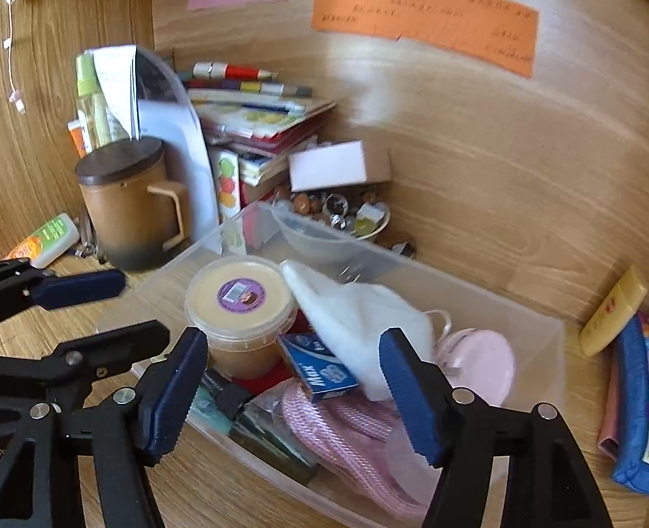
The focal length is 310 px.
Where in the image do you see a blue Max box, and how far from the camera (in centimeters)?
(319,370), 14.9 centimeters

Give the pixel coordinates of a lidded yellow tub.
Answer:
(241, 300)

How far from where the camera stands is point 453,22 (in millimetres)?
186

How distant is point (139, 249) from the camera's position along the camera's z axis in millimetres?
257

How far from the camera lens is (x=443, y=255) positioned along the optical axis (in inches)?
12.59

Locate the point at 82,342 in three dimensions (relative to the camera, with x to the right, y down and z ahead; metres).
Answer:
(-0.093, 0.032, 0.092)

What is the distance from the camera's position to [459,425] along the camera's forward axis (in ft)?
0.226

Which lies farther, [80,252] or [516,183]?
[80,252]

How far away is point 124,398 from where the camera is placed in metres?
0.066

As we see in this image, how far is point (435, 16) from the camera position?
18.9 cm

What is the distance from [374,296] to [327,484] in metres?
0.122

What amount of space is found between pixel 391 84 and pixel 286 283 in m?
0.206

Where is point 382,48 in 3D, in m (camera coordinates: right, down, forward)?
(0.058, -0.194, 0.231)

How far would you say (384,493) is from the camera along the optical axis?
11.4 centimetres

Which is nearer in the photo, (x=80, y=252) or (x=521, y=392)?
(x=521, y=392)

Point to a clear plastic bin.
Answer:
(544, 340)

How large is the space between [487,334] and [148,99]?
32.9 cm

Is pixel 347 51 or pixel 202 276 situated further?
pixel 347 51

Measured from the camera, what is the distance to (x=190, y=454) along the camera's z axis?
0.161 metres

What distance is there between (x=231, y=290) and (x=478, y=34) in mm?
279

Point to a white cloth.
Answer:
[347, 320]

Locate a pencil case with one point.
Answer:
[640, 406]

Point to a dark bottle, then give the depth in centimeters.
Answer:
(267, 431), 14.1 centimeters
